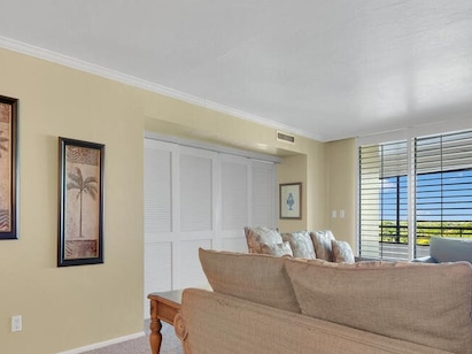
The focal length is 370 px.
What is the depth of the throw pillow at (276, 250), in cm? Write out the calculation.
Endpoints: (260, 249), (291, 249)
Real span ≈ 33.2 cm
Span in pixels = 291 - 260 = 31 px
Distance = focal length × real span / span in pixels = 370 × 33.2 / 31 = 396.3 cm
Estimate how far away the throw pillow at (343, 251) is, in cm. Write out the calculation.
Endpoints: (343, 240), (343, 263)
Real span ≈ 27.5 cm
Span in pixels = 263 - 240 = 23 px
Distance = focal length × real span / span in pixels = 370 × 27.5 / 23 = 442.4 cm
